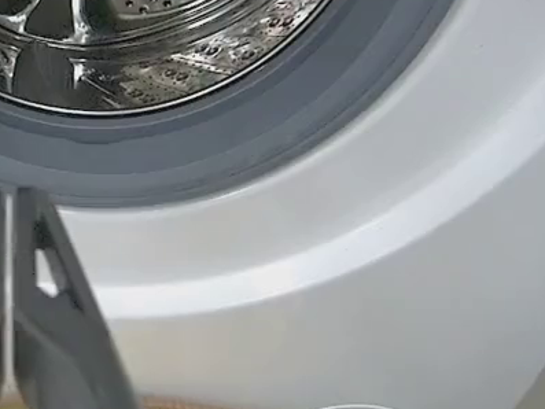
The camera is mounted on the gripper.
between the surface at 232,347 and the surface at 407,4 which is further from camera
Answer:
the surface at 232,347
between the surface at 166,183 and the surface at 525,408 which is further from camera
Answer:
the surface at 525,408
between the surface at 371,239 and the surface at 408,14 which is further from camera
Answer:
the surface at 371,239
